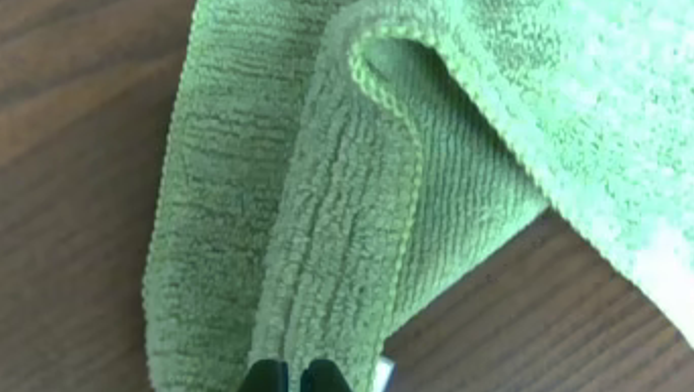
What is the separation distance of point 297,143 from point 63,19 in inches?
2.98

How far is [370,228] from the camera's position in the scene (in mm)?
141

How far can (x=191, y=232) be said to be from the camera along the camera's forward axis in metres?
0.16

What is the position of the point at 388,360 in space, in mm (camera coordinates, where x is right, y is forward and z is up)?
(9, 161, -39)

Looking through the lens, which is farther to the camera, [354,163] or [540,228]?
[540,228]

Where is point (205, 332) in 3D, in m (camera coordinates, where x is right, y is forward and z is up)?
(-0.033, 0.150, -0.031)

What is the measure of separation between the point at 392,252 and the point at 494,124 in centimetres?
3.4

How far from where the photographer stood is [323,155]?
5.67 inches

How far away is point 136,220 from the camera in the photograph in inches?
6.35

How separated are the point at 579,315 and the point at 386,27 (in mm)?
85

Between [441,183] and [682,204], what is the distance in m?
0.05

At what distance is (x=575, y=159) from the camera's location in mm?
146

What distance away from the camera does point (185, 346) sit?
0.15 metres

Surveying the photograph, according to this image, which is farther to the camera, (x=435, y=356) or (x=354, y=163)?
(x=435, y=356)

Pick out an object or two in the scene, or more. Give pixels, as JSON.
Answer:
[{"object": "cloth", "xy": [295, 386]}]

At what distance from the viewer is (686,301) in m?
0.14

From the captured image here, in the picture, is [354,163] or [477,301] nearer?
[354,163]

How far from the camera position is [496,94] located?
14.3 cm
